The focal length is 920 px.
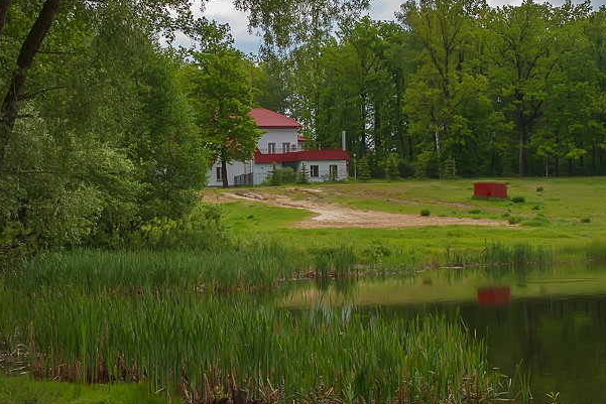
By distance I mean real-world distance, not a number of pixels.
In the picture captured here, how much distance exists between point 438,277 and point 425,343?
1657cm

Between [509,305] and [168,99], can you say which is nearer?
[509,305]

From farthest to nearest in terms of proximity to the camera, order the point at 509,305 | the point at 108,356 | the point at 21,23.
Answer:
the point at 509,305 → the point at 21,23 → the point at 108,356

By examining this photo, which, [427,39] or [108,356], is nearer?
[108,356]

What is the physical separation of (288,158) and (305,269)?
4361 cm

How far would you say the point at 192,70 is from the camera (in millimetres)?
47247

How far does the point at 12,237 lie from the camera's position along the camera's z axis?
19526 millimetres

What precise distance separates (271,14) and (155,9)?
1.55 meters

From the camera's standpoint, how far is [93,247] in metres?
27.9

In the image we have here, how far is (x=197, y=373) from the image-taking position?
10.4m

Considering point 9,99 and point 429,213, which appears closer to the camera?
point 9,99

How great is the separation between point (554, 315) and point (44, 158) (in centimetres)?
1139

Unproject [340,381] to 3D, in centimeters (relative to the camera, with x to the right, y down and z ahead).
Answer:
(41, 201, 1045)

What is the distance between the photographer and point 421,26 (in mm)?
64044

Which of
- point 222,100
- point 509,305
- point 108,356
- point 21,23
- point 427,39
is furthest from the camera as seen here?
point 427,39

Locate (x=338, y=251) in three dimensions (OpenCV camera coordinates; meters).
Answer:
(1.12, 1.59, 29.97)

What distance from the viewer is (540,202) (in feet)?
161

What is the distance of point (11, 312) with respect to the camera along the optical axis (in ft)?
43.3

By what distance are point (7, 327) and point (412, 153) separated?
5858 cm

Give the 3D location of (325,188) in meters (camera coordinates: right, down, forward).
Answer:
(1.26, -0.77, 53.65)

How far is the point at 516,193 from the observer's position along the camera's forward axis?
51945mm

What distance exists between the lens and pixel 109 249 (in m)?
28.0

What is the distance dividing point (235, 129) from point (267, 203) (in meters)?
5.72
